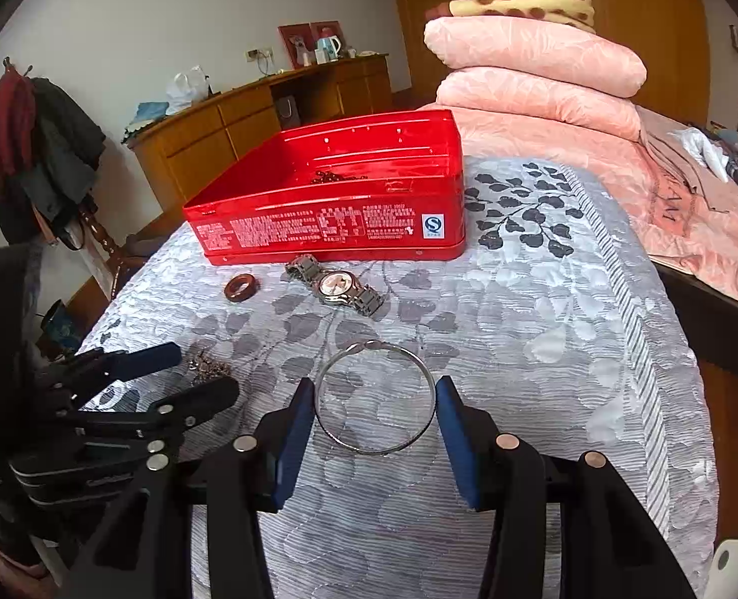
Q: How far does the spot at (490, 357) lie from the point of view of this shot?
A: 16.3 cm.
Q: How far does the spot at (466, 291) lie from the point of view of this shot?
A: 20.1 cm.
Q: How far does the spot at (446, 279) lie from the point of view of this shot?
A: 21.4 cm.
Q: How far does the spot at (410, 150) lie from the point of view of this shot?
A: 38.2 cm.
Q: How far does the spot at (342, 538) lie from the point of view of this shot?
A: 10.9 cm.
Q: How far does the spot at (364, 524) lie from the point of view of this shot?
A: 11.3 cm.
